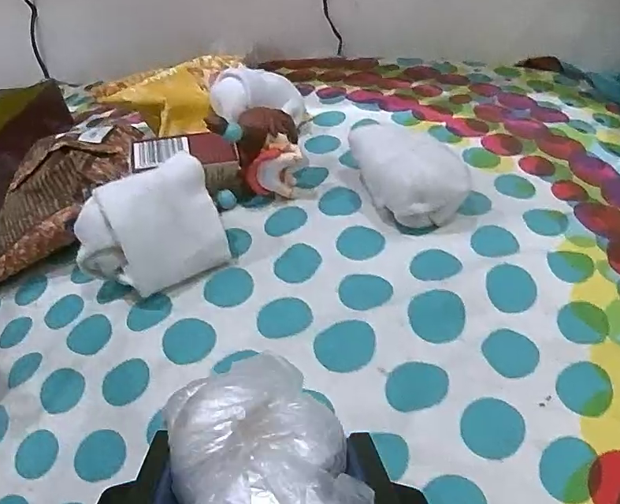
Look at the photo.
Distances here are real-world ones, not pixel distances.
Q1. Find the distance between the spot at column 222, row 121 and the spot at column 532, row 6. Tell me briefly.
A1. Around 29.4 centimetres.

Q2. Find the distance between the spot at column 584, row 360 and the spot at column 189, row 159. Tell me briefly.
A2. Around 19.8 centimetres.

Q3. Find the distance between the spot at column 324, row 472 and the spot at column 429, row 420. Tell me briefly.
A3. Around 8.0 centimetres.

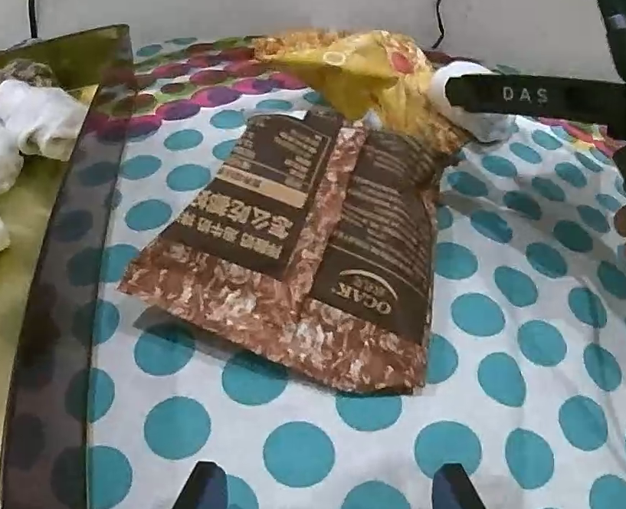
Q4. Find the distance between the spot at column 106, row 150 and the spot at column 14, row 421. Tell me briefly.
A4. Around 16.5 centimetres.

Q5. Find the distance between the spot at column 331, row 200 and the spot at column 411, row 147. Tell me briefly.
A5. Around 5.1 centimetres.

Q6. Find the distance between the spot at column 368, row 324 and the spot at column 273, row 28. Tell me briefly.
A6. Around 35.3 centimetres.

